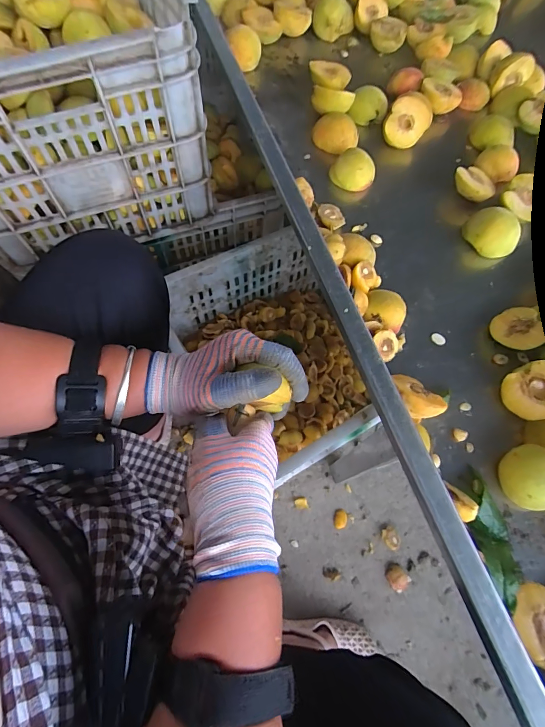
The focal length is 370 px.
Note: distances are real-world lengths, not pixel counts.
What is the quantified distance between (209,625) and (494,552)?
0.826ft

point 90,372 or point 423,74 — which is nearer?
point 90,372

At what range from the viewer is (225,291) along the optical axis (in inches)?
27.20

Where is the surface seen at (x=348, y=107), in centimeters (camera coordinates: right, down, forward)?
(11.3, -38.0, 54.4)

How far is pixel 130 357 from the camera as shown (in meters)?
0.33

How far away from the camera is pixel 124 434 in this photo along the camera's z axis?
0.40m

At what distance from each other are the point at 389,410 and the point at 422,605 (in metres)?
0.54

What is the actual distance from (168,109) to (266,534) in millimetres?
500

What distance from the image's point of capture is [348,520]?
0.71 m

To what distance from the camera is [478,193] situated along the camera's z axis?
1.581 feet

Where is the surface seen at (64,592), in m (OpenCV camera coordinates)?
(-0.145, 0.158, 0.254)

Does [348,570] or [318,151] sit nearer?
[318,151]

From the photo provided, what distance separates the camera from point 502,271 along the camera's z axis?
46.3 centimetres

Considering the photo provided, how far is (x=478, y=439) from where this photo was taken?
0.37 metres

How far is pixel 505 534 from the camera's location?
0.33m

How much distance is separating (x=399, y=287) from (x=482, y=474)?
0.744 feet

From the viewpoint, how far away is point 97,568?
26.9 cm

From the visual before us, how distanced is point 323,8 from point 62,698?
36.64 inches

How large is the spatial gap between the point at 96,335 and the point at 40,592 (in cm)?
20.7

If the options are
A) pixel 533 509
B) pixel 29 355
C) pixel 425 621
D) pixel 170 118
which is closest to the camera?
pixel 29 355

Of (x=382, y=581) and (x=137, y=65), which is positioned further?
(x=382, y=581)

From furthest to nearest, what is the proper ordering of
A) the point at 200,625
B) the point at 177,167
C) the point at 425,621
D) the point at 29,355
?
1. the point at 425,621
2. the point at 177,167
3. the point at 29,355
4. the point at 200,625

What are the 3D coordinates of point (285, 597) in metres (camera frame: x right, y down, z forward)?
(0.025, 0.433, 0.678)
